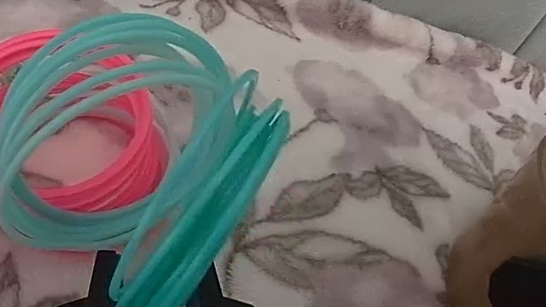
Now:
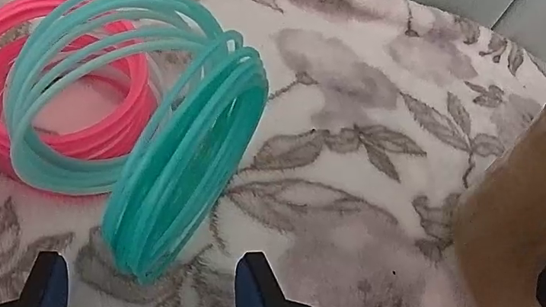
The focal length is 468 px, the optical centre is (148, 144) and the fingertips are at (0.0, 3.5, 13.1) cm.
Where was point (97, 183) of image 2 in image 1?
[100, 238]
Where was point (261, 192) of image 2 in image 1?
[278, 246]
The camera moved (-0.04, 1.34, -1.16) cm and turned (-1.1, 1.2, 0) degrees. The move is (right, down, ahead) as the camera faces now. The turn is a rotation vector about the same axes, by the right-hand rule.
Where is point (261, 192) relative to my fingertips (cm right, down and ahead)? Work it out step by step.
In image 1: (278, 246)
Lens distortion: small
Without the rotation = (278, 246) rotated by (1.1, -1.2, 0) degrees = (267, 236)
Parallax in y = 236 - 192 = 44 px
Pixels from centre = 236 - 144 = 92 px
Depth = (focal length × move down - pixels from centre × move ahead) / parallax = (468 × 1.34 - 92 × (-1.16)) / 44 = (627.12 - (-106.72)) / 44 = 733.84 / 44 = 16.7 cm
Right of the camera = (x - centre x) × depth / focal length = (261 - 148) × 16.7 / 468 = 4.0 cm
Down from the camera = (y - centre y) × depth / focal length = (192 - 144) × 16.7 / 468 = 1.7 cm
Offset = (right, down, depth) - fingertips = (4.0, 1.7, 16.7) - (0.0, 3.5, 13.1) = (4.0, -1.8, 3.6) cm
Between the fingers? no
